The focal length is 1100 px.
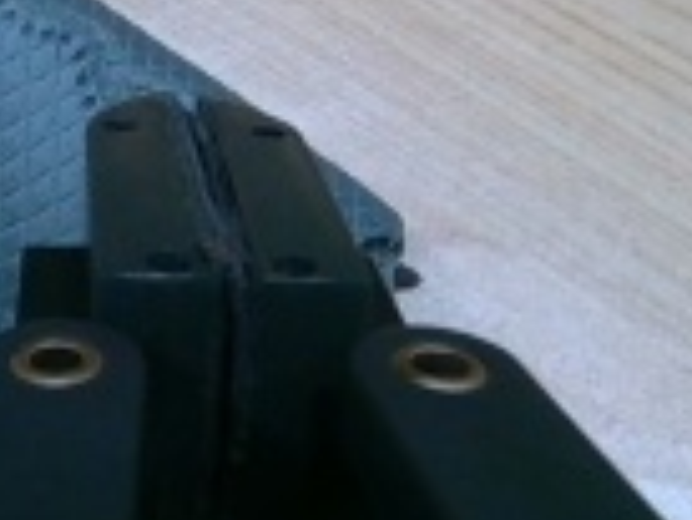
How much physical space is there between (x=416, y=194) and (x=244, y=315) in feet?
0.29

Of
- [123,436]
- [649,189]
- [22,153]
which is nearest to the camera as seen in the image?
[123,436]

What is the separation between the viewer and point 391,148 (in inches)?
6.59

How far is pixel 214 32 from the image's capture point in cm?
17.3

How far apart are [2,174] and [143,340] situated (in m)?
0.03

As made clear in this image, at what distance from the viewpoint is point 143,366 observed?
7.0cm

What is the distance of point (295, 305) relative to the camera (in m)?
0.08

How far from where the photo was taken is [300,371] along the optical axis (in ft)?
0.26

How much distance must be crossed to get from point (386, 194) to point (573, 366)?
34 mm

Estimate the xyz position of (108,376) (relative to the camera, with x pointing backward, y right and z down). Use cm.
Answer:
(-6.8, -1.5, 0.7)

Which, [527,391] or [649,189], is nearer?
[527,391]

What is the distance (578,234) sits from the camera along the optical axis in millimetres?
165

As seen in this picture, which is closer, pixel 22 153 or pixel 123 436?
pixel 123 436

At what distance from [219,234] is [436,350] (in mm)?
18

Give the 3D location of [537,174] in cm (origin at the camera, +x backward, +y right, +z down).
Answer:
(-16.8, 2.7, -1.3)

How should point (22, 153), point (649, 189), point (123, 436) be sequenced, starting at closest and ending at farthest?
point (123, 436) < point (22, 153) < point (649, 189)

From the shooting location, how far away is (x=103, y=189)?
0.272 ft

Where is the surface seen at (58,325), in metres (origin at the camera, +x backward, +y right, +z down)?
(-0.072, -0.019, 0.004)

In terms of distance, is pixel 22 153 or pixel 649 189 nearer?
pixel 22 153

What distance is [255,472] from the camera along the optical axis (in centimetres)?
8.0

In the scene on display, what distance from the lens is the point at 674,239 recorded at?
0.17 metres

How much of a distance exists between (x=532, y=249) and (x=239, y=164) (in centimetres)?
8.0
